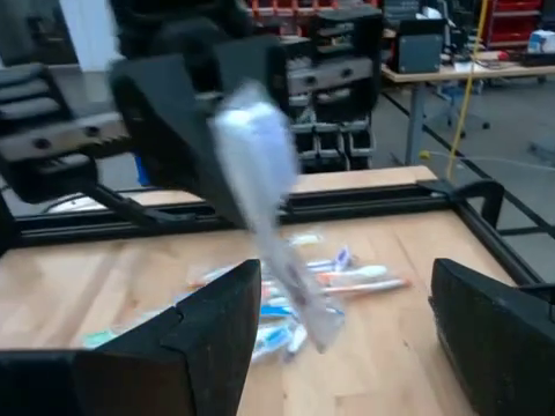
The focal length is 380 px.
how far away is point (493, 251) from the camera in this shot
0.497 m
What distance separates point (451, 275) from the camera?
0.090 m
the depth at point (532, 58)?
2.073 m
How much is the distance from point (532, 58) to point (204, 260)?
2.419 m
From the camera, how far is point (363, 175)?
0.736 m
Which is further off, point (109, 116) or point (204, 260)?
point (204, 260)
